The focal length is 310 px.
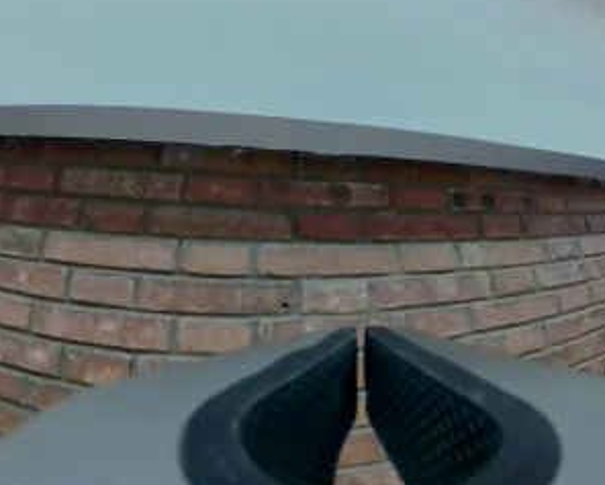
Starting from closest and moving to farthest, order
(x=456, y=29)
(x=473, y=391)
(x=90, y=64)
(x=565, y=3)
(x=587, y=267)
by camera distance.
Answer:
(x=473, y=391) < (x=90, y=64) < (x=456, y=29) < (x=587, y=267) < (x=565, y=3)

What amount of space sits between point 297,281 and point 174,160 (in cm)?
28.9

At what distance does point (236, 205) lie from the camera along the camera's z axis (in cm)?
50.1

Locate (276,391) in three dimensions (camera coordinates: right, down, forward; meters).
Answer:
(-0.007, 0.035, 0.072)

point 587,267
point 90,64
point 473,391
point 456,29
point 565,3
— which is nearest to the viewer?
point 473,391

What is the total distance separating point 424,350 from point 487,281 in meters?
0.526

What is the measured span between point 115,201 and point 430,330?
55.4 cm

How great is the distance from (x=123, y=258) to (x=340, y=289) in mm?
337

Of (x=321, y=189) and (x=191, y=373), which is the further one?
(x=321, y=189)

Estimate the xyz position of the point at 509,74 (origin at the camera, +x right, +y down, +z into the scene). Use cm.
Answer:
(41.8, -33.2, 47.3)

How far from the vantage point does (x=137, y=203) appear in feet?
1.592

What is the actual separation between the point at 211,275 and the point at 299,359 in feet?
1.349

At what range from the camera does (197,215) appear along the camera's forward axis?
0.492 metres

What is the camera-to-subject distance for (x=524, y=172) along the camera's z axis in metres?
0.582

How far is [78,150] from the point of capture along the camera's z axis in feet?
1.612

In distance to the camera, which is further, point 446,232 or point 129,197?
point 446,232

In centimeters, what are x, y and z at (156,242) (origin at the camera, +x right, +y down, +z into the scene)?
(-22.8, 0.5, 47.5)

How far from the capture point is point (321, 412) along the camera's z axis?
0.288 ft

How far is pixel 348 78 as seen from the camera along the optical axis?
41.5 cm

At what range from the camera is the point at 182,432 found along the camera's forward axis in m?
0.056

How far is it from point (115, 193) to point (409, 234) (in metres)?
0.504

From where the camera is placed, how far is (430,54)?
0.452 meters

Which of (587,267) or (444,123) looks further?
(587,267)
